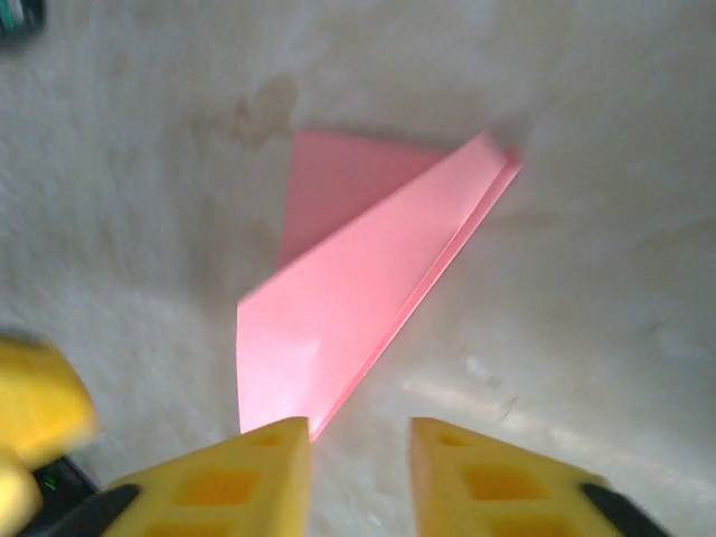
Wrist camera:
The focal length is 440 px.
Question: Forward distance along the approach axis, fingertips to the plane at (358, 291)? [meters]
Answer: roughly 0.068 meters

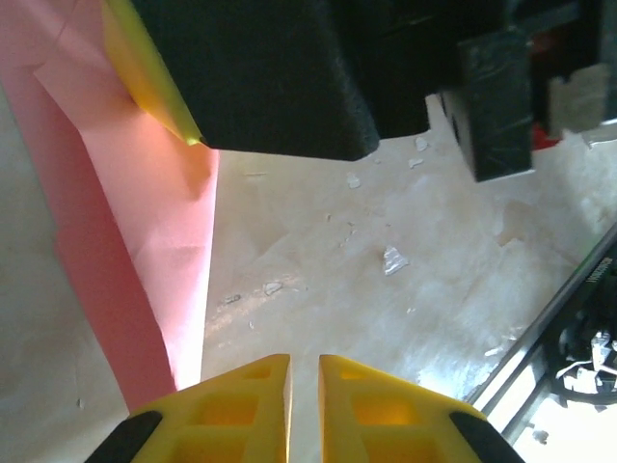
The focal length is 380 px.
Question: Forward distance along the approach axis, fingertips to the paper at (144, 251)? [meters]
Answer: roughly 0.028 meters

